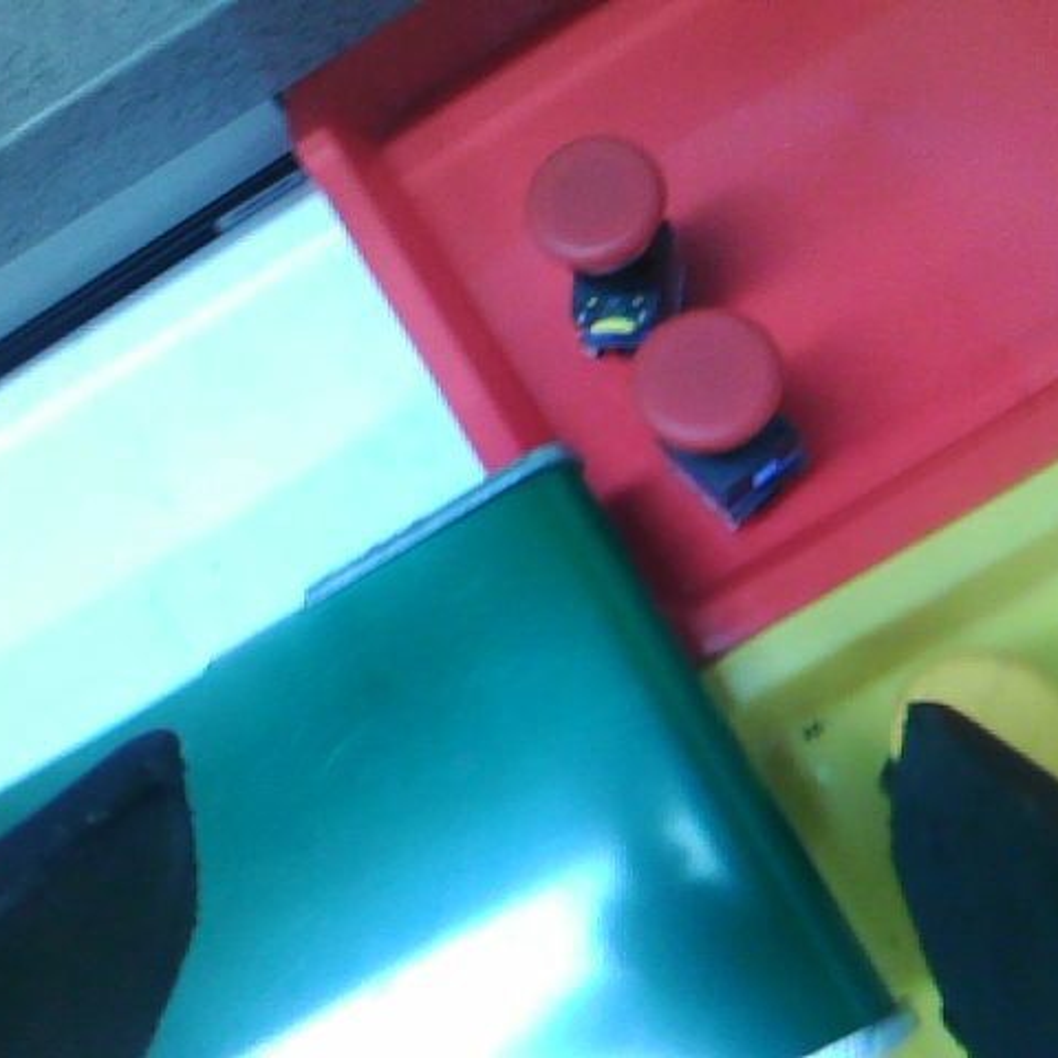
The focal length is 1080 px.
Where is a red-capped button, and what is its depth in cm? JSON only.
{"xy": [598, 188], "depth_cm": 28.5}
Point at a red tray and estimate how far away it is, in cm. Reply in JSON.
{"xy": [970, 203], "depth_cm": 33.6}
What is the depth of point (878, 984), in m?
0.231
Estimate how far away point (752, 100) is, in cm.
36.5
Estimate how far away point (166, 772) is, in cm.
10.4
